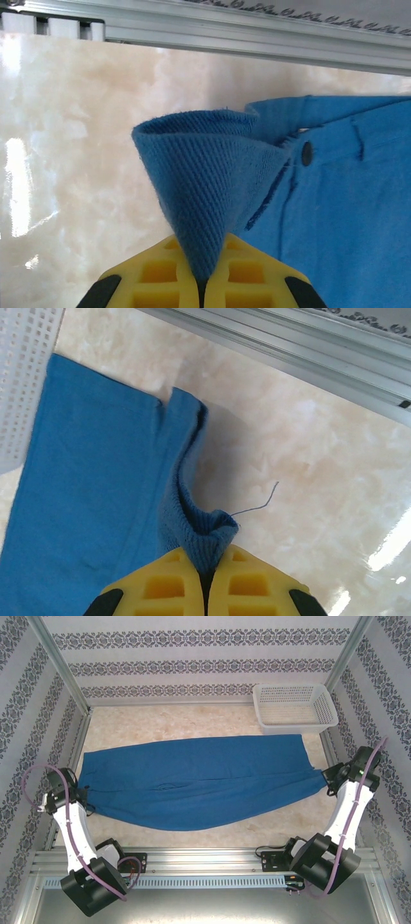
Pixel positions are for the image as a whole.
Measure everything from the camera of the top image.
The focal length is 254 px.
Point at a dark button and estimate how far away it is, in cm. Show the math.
Location: (307, 153)
Opposite edges: (307, 142), (307, 165)
Apparent span = 165 − 142 = 23 px
Real span ≈ 2.2 cm
Depth = focal length × real span ÷ apparent span = 254 × 2.2 ÷ 23 = 24.3 cm
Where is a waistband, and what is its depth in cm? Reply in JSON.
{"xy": [205, 186], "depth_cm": 6.8}
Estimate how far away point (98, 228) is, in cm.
19.1
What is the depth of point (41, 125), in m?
0.177
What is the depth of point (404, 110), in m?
0.271
